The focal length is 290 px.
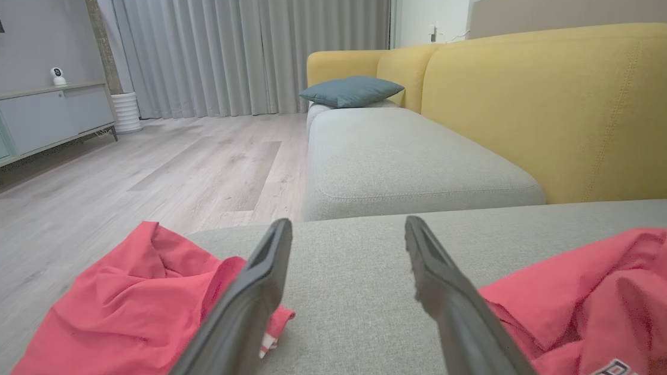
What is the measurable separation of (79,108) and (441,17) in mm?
2711

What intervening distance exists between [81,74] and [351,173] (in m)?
3.173

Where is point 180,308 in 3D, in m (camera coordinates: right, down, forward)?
(-0.130, 0.104, 0.249)

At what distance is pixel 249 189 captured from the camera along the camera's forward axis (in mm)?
1526

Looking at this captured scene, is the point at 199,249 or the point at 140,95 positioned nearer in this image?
the point at 199,249

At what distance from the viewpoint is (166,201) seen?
1.421 metres

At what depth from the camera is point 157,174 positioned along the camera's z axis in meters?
1.796

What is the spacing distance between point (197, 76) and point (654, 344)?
4.026 metres

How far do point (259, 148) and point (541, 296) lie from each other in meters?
2.220

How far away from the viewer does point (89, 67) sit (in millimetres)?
2756

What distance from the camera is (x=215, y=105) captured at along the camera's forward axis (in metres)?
3.629

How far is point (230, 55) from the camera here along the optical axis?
11.240ft

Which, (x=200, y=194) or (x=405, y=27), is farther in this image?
(x=405, y=27)

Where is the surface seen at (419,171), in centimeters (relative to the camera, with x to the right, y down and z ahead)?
(20.5, -3.8, 68.7)

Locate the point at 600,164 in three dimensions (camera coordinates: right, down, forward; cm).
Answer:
(56.8, -4.9, 58.2)

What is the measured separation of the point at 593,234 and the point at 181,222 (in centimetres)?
131.6

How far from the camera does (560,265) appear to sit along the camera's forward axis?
0.725 ft

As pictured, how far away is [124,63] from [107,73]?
666 millimetres

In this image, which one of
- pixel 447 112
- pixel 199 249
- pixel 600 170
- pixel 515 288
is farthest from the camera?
pixel 447 112

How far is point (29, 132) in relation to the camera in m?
1.799

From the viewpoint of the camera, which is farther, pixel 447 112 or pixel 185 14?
pixel 185 14

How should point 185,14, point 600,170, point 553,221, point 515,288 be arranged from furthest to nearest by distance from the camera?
1. point 185,14
2. point 600,170
3. point 553,221
4. point 515,288

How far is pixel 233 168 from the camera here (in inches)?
72.33
